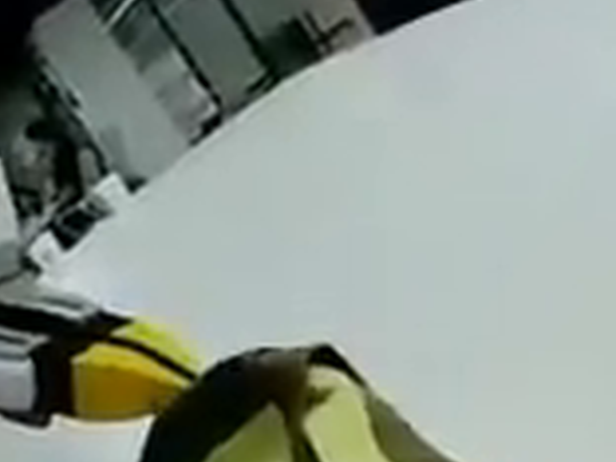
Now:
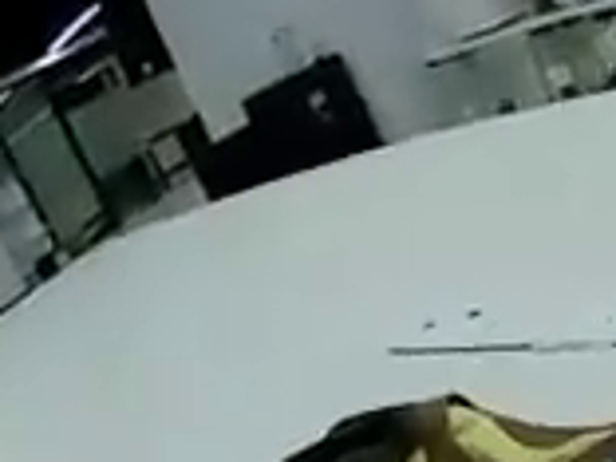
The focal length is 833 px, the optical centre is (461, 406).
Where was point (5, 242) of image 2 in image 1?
[168, 110]
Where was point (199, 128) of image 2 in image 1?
out of view
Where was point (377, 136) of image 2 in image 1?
out of view
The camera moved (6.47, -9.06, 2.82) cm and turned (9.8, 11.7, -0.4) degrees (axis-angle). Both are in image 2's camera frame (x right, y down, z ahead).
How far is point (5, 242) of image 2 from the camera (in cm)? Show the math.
Same point in image 1: (168, 110)
Lens distortion: too large to triangulate
Depth by eye ≈ 507.3 cm
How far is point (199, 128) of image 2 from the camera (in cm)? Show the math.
Same point in image 1: out of view, so can't triangulate
Depth by eye ≈ 330.1 cm
